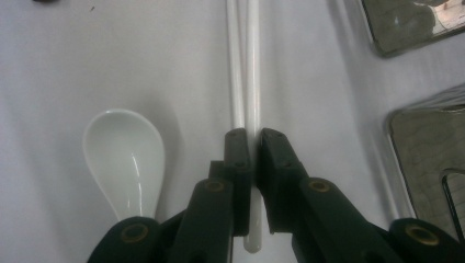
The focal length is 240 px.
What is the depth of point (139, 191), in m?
0.134
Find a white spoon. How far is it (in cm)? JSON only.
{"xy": [122, 143], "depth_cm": 13.0}
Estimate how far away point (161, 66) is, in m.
0.146
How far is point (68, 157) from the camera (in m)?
0.142
